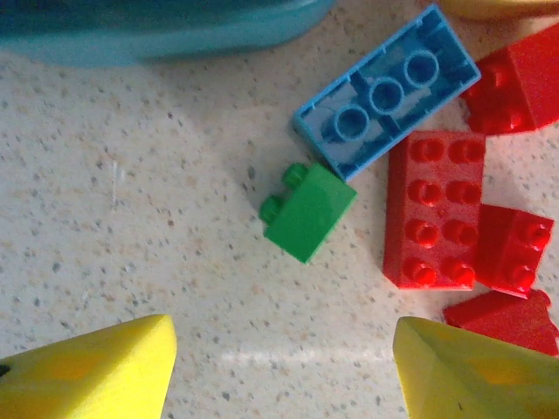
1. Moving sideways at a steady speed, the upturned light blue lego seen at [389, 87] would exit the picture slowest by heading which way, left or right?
left
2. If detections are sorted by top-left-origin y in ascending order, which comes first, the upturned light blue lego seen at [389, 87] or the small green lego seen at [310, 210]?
the upturned light blue lego
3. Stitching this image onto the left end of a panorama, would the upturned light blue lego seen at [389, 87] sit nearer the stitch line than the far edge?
yes
